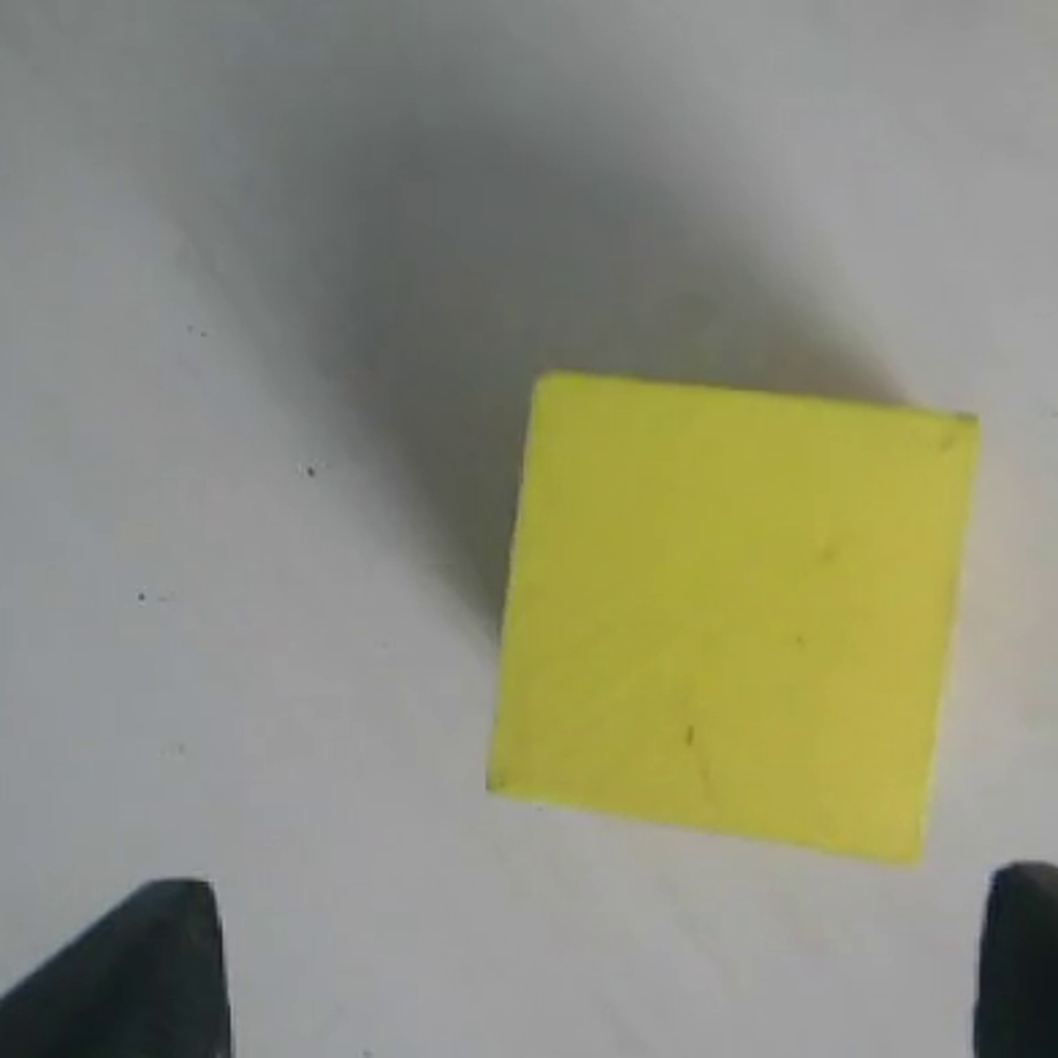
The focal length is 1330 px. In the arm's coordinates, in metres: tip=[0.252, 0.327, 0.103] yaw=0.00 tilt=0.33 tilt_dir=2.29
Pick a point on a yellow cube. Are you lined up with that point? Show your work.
Yellow cube: at (722, 614)
Spot straight below the gripper: (691, 808)
Error right in the image ~ 0.004 m
Error up in the image ~ 0.026 m
Image right, in the arm's axes = (cos(yaw), sin(yaw)) = (cos(0.00), sin(0.00)) = (1.000, 0.000)
Image up, in the arm's axes = (-sin(yaw), cos(yaw)) = (0.000, 1.000)
Move = error right * image right + error up * image up = 0.004 * (1.000, 0.000) + 0.026 * (0.000, 1.000) = (0.004, 0.026) m
Target = tip + move = (0.252, 0.327) + (0.004, 0.026) = (0.256, 0.353) m
Length of the move = sqrt(0.004**2 + 0.026**2) = 0.026 m
Lined up (within 0.02 m)? 0.026 >= 0.02, so no
